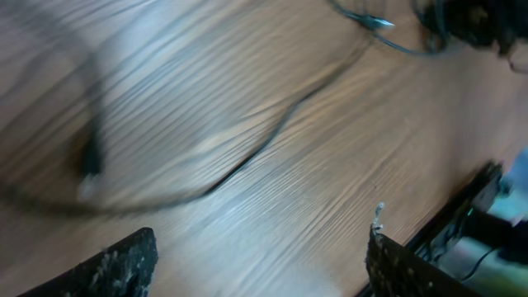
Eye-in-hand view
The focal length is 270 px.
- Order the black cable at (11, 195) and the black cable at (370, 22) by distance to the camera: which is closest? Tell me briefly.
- Looks like the black cable at (11, 195).
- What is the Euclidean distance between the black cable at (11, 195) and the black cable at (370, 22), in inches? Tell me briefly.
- They're about 14.9 inches apart.
